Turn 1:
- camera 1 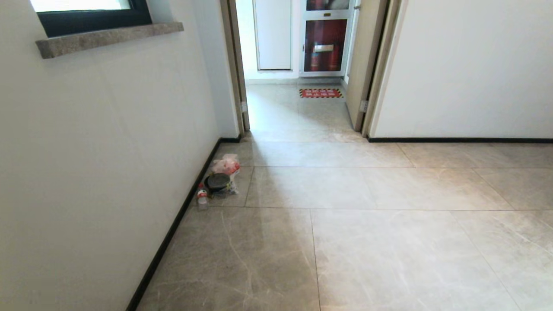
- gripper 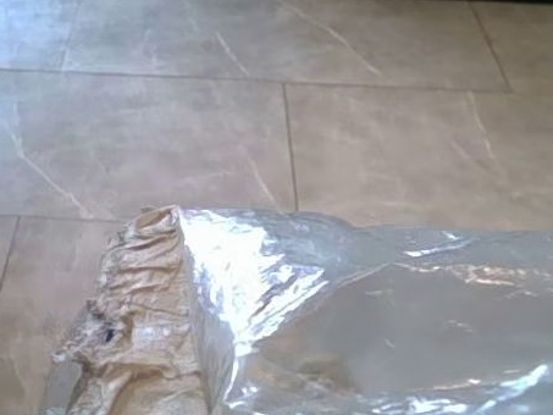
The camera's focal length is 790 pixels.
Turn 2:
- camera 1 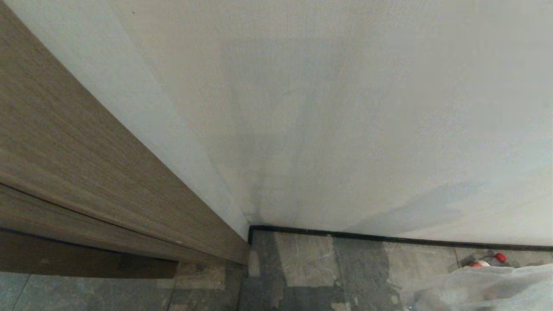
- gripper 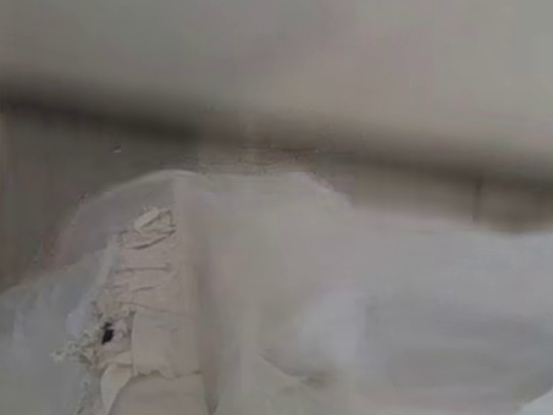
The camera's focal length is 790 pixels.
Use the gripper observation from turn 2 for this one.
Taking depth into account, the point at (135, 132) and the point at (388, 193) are 0.8 ft apart.
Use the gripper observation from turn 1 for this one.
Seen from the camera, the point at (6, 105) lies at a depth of 4.4 ft.
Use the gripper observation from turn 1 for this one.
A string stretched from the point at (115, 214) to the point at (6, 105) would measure 1.2 ft.
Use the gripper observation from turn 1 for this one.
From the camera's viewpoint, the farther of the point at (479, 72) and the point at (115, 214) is the point at (479, 72).
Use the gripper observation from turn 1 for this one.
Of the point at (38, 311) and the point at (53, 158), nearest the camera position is the point at (38, 311).
